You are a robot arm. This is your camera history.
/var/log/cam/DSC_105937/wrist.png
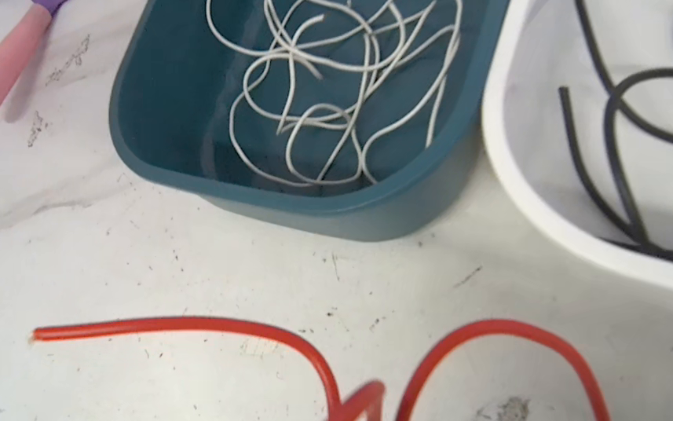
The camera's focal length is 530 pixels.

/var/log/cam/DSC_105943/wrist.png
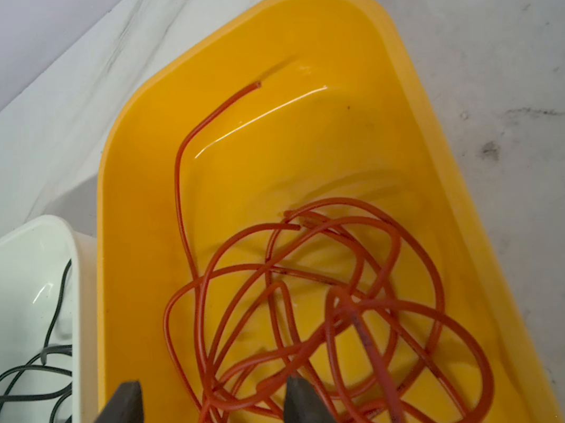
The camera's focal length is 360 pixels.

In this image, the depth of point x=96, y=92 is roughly 32.1 centimeters.
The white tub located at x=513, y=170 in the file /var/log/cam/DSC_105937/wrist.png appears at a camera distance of 15.9 centimeters.
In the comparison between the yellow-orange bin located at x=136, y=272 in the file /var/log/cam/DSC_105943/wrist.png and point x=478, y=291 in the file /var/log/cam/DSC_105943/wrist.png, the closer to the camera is point x=478, y=291 in the file /var/log/cam/DSC_105943/wrist.png.
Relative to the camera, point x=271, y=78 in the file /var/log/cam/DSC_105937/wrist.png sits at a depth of 28.6 centimeters.
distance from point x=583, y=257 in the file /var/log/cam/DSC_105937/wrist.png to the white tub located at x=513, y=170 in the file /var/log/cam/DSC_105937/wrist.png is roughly 2.8 centimeters
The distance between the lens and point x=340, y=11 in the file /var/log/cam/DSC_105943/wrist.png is 15.4 centimeters.
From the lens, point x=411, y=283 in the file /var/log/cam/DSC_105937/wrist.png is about 22.5 centimeters away.
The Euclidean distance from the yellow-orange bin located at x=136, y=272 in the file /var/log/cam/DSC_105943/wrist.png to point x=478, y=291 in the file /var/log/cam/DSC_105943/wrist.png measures 15.6 centimeters.
